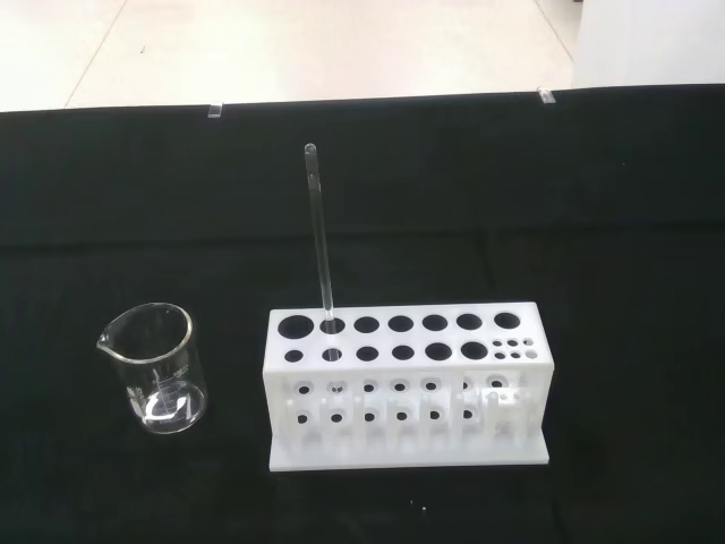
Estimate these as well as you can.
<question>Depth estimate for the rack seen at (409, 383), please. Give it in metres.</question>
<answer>0.554 m.</answer>
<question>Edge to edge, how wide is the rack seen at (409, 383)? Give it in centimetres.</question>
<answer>13.2 cm.</answer>
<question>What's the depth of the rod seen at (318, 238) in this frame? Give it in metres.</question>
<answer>0.537 m.</answer>
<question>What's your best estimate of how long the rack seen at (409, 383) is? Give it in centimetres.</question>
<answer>22.6 cm.</answer>
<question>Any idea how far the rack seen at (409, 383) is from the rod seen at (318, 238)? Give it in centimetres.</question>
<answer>13.7 cm.</answer>
